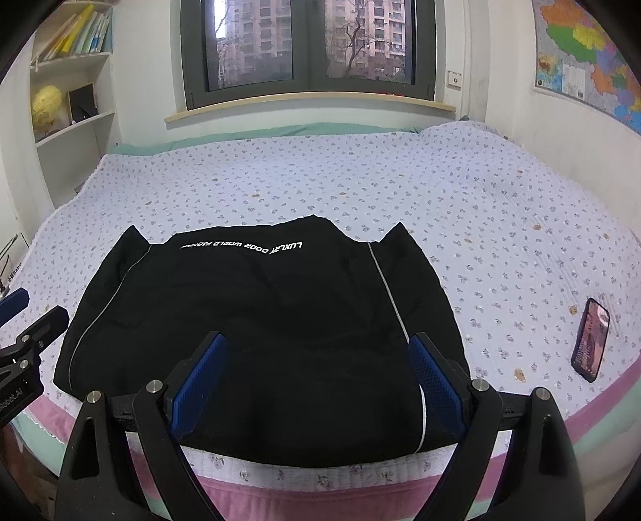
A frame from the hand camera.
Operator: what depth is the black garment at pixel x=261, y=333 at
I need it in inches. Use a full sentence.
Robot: From where the picture was taken, the black garment at pixel x=261, y=333 is about 8.6 in away.
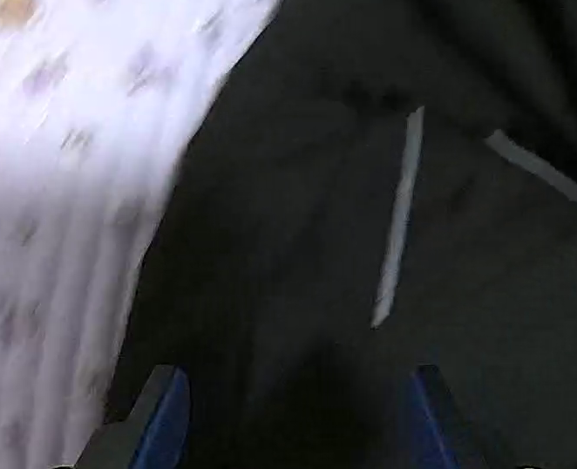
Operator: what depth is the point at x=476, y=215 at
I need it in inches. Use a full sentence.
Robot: From where the picture was taken, the point at x=476, y=215 is about 7.4 in away.
